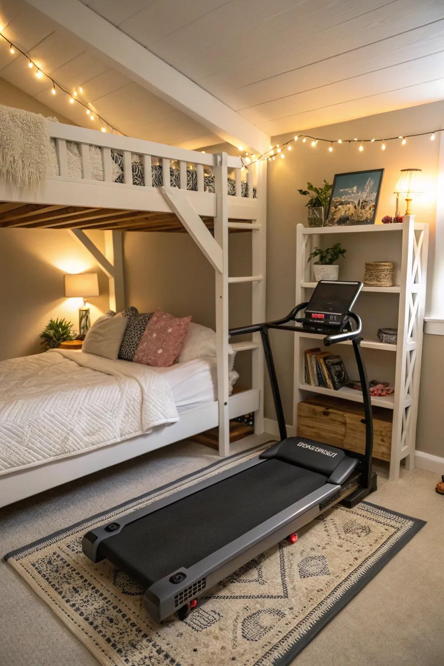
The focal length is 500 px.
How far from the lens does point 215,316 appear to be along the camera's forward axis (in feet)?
12.4

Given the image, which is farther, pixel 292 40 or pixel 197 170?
pixel 197 170

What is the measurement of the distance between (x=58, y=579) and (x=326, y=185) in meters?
2.73

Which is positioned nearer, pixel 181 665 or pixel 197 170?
pixel 181 665

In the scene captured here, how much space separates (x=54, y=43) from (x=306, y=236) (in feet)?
7.07

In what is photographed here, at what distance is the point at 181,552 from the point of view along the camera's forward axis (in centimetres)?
204

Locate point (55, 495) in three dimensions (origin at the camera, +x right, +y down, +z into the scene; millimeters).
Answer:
(-980, 957, 2924)

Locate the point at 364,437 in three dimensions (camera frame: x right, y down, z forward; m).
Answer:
(0.91, 0.67, 3.18)

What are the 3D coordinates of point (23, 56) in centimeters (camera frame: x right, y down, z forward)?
(-148, -206, 369)

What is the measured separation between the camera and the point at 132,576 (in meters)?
1.93

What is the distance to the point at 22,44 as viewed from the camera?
3.54m

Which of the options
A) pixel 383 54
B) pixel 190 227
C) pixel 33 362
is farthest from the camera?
pixel 33 362

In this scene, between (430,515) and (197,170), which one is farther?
(197,170)

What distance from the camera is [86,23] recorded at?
2.86 m

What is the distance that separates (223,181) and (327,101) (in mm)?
823

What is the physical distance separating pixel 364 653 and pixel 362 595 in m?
0.31

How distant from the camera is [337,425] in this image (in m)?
3.30

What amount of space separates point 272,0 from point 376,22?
520 mm

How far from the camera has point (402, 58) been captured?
2.62 metres

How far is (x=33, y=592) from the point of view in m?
2.08

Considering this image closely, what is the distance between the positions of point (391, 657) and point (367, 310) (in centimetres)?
210

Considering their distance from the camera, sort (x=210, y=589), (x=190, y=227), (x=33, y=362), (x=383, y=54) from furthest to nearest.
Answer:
(x=33, y=362)
(x=190, y=227)
(x=383, y=54)
(x=210, y=589)

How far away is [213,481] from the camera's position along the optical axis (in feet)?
8.77
